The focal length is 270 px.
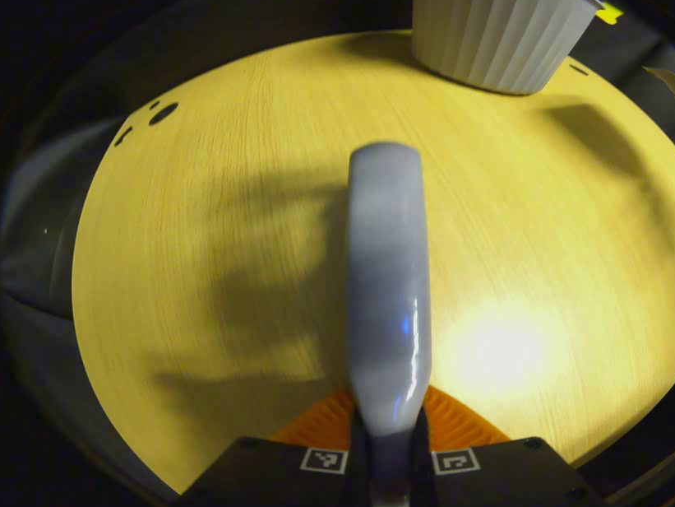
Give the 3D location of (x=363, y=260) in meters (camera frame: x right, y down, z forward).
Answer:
(0.011, 0.003, 0.108)

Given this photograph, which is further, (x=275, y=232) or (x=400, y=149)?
(x=275, y=232)

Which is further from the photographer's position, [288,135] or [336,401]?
[288,135]

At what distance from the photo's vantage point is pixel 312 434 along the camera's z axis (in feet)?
0.262

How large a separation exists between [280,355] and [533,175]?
0.237 metres

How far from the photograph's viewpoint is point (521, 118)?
0.182 m

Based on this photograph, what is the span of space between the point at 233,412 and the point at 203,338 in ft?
0.194

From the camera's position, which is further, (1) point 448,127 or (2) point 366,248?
(1) point 448,127

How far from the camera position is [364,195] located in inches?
4.64

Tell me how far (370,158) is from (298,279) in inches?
3.44

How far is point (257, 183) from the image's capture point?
18.2 cm

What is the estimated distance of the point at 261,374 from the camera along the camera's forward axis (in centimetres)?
14.1

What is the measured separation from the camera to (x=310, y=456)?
0.198 ft

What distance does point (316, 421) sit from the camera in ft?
0.294

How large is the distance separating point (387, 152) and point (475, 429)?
14.9cm

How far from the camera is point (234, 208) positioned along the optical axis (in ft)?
0.585

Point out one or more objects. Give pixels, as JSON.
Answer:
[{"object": "small broom", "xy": [388, 286]}, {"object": "small round wooden table", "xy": [539, 236]}]

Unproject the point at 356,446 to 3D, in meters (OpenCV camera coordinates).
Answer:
(0.002, 0.078, 0.070)
